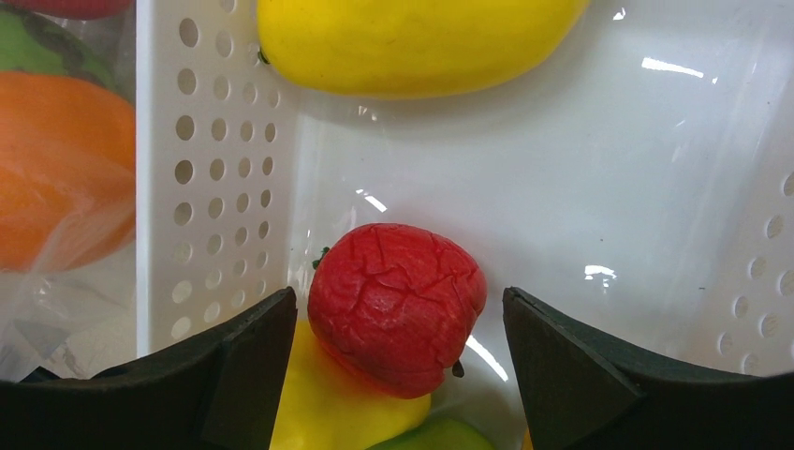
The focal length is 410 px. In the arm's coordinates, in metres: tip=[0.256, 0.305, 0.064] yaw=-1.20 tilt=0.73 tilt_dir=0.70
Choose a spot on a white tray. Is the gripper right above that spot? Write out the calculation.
White tray: at (599, 172)
Going straight down, the gripper lands at: (399, 302)
Error right in the picture: about 0.072 m
Error up in the picture: about 0.047 m
Picture right, in the arm's axes = (cos(yaw), sin(yaw)) = (cos(-1.20), sin(-1.20)) = (0.362, -0.932)
Picture up, in the arm's axes = (-sin(yaw), cos(yaw)) = (0.932, 0.362)
Move = error right * picture right + error up * picture up = 0.072 * (0.362, -0.932) + 0.047 * (0.932, 0.362) = (0.070, -0.050) m
Target = tip + move = (0.256, 0.305) + (0.070, -0.050) = (0.326, 0.255) m
Distance to move = sqrt(0.070^2 + (-0.050)^2) = 0.086 m
Lined up (within 0.02 m)? 0.086 >= 0.02, so no
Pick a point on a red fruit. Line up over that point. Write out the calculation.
Red fruit: at (398, 291)
Going straight down, the gripper lands at: (399, 302)
Error right in the picture: about 0.002 m
Error up in the picture: about 0.008 m
Picture right, in the arm's axes = (cos(yaw), sin(yaw)) = (cos(-1.20), sin(-1.20)) = (0.362, -0.932)
Picture up, in the arm's axes = (-sin(yaw), cos(yaw)) = (0.932, 0.362)
Move = error right * picture right + error up * picture up = 0.002 * (0.362, -0.932) + 0.008 * (0.932, 0.362) = (0.008, 0.001) m
Target = tip + move = (0.256, 0.305) + (0.008, 0.001) = (0.264, 0.306) m
Distance to move = sqrt(0.008^2 + 0.001^2) = 0.008 m
Already lined up (within 0.02 m)? 0.008 < 0.02, so yes
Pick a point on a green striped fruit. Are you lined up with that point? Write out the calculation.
Green striped fruit: at (39, 44)
Going straight down, the gripper lands at: (399, 302)
Error right in the picture: about -0.165 m
Error up in the picture: about 0.105 m
Picture right, in the arm's axes = (cos(yaw), sin(yaw)) = (cos(-1.20), sin(-1.20)) = (0.362, -0.932)
Picture up, in the arm's axes = (-sin(yaw), cos(yaw)) = (0.932, 0.362)
Move = error right * picture right + error up * picture up = -0.165 * (0.362, -0.932) + 0.105 * (0.932, 0.362) = (0.038, 0.192) m
Target = tip + move = (0.256, 0.305) + (0.038, 0.192) = (0.294, 0.497) m
Distance to move = sqrt(0.038^2 + 0.192^2) = 0.196 m
Lined up (within 0.02 m)? 0.196 >= 0.02, so no
